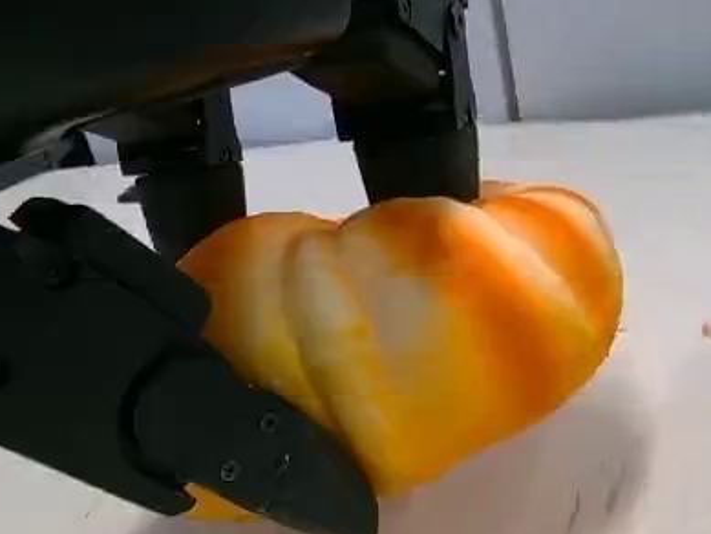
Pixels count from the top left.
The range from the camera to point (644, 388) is 0.196 m.
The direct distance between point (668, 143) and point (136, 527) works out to 0.301 m.
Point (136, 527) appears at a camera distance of 0.191 m.
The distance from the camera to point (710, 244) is 0.259 m.
